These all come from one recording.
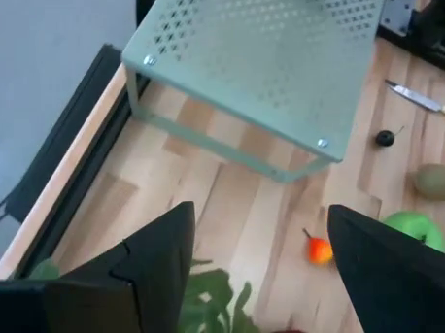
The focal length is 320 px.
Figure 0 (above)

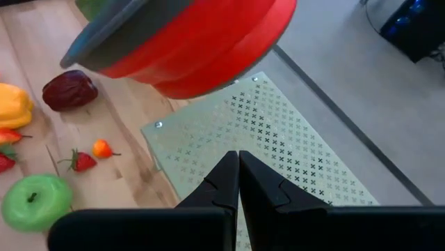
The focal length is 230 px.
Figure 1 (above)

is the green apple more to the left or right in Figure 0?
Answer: Right.
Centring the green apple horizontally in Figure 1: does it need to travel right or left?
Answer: Right.
